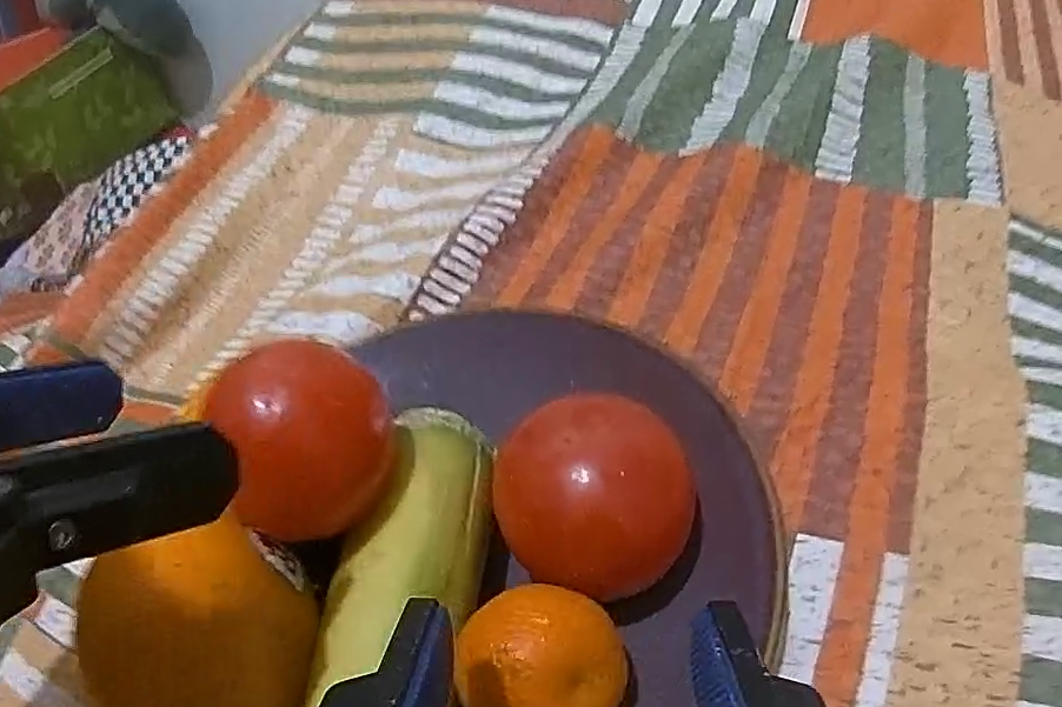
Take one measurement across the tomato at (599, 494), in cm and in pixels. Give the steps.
Actual size ≈ 4.7 cm
Edges: (497, 462), (691, 524)
Size in the image = √((691 − 497)² + (524 − 462)²) = 204 px
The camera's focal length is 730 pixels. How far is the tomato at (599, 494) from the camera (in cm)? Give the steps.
Depth = focal length × actual size ÷ size in the image = 730 × 4.7 ÷ 204 = 16.8 cm
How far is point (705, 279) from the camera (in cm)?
26.1
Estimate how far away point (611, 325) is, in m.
0.223
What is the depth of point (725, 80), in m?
0.328
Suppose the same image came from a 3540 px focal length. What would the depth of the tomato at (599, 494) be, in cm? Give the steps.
Depth = focal length × actual size ÷ size in the image = 3540 × 4.7 ÷ 204 = 81.6 cm
